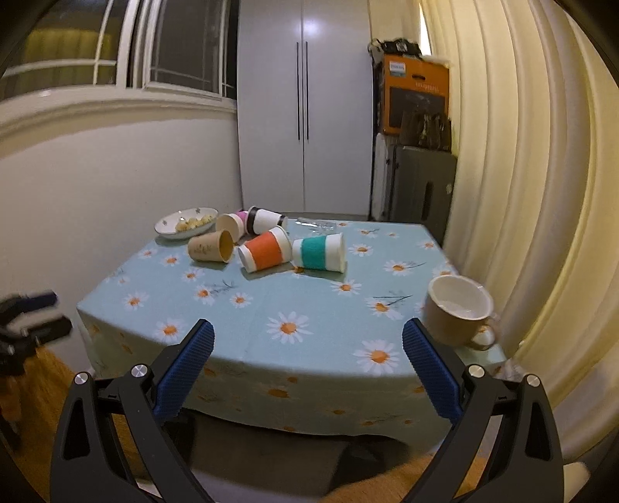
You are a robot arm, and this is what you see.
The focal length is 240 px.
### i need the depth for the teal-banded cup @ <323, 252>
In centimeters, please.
42.7

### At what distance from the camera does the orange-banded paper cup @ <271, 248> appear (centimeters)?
44.6

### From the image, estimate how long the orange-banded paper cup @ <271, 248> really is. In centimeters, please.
10.0

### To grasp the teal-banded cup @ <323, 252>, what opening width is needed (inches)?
2.4

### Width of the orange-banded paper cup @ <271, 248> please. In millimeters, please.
64

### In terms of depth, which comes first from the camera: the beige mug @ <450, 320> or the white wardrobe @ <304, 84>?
beige mug

